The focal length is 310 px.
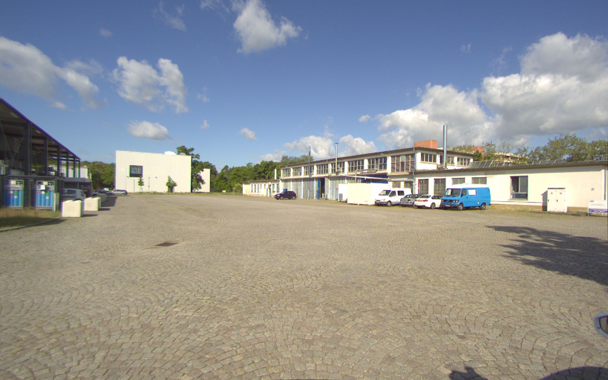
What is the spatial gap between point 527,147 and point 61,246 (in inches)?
3566

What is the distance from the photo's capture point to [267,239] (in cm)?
968

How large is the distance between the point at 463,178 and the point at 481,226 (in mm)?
21648

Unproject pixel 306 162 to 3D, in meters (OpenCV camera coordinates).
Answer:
(0.00, -6.02, 64.95)

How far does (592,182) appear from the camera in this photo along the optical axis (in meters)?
25.6

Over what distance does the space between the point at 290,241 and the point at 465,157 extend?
45380mm

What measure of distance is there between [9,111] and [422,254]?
28691 mm

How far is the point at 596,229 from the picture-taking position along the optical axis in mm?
15793

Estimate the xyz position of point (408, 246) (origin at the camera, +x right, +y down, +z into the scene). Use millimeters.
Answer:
(3068, 1558, 9367)

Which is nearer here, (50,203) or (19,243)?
(19,243)

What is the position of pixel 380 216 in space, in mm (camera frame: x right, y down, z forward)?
(4582, 1427, 19231)

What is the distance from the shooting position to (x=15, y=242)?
8.78 metres

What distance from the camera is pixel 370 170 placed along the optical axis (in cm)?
4867

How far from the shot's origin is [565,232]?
1426 centimetres

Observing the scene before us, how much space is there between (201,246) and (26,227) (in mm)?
8361

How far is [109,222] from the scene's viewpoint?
14.3 meters

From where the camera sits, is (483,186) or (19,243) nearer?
(19,243)

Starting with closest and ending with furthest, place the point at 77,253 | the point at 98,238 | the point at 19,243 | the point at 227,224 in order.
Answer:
the point at 77,253, the point at 19,243, the point at 98,238, the point at 227,224

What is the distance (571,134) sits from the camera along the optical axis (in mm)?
71724

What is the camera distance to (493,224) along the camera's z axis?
16.9 meters

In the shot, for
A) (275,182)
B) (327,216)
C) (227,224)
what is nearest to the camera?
(227,224)

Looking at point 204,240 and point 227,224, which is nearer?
point 204,240

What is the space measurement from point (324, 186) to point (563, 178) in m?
36.5
